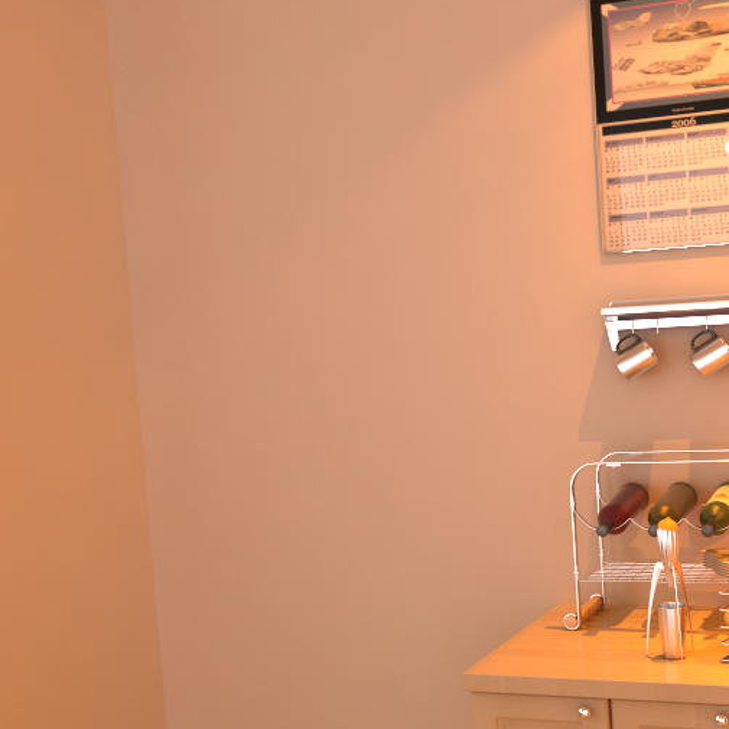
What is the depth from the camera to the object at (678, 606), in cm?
260.3
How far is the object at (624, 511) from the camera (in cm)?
291.2
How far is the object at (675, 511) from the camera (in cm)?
287.0
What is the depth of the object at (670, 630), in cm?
260.5
